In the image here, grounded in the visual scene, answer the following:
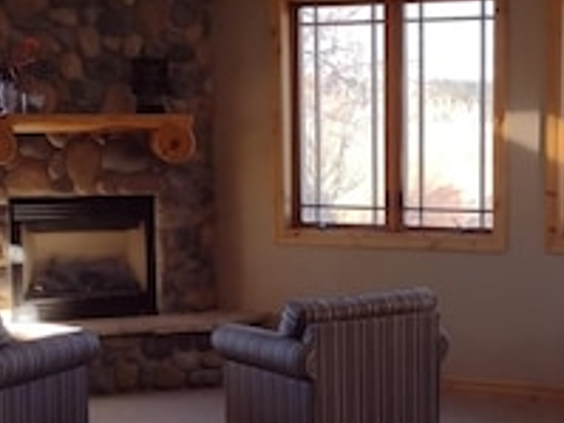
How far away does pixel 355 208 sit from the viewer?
8209 mm

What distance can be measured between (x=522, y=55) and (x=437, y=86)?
2.04ft

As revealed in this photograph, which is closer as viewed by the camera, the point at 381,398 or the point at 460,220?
the point at 381,398

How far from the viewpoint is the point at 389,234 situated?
7989 millimetres

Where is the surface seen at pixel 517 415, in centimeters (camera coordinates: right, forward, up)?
(130, 702, -113)

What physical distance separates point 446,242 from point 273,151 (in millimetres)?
1340

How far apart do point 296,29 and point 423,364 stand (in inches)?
121

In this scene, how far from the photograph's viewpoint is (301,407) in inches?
228

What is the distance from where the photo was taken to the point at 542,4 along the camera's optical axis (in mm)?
7370

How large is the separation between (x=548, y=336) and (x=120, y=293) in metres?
2.70

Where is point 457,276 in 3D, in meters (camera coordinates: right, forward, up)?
(1.06, 7.73, -0.39)

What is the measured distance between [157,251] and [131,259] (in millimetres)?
167

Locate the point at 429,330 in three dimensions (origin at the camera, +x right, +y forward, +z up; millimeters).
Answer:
(689, 5992, -557)

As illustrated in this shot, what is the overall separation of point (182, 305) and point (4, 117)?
1621 mm

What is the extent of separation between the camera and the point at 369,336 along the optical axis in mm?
5810

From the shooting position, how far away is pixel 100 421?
712cm

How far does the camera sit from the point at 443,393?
770cm

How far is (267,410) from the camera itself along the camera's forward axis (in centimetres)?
605

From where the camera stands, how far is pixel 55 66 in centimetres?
803

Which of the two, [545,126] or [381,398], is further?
[545,126]
